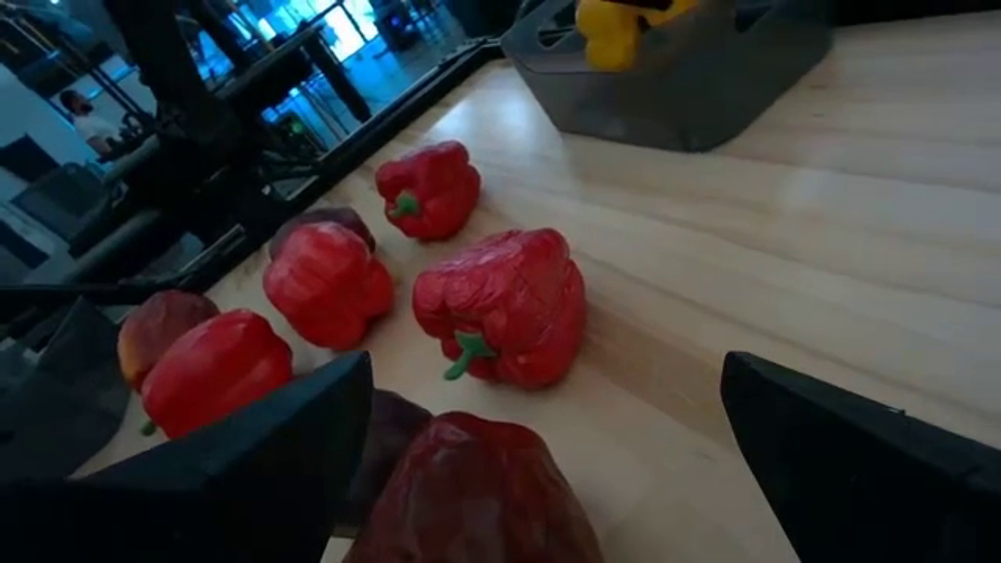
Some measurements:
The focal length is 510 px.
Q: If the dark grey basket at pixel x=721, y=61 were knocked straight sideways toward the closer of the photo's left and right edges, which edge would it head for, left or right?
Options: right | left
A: right
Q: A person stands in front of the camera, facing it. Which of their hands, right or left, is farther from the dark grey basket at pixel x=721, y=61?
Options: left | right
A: right
